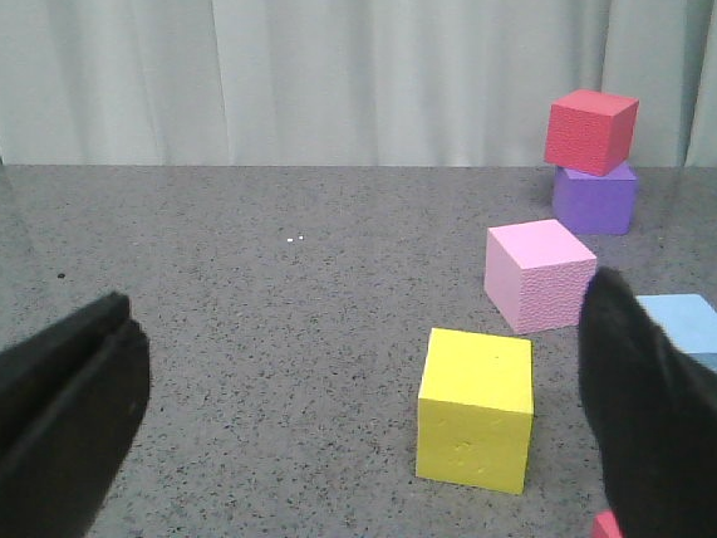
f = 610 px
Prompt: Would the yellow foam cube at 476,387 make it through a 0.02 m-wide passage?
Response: No.

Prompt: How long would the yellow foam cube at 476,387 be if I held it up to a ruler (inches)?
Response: That's around 3.3 in.

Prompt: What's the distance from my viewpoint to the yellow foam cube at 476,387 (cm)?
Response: Around 33.3 cm.

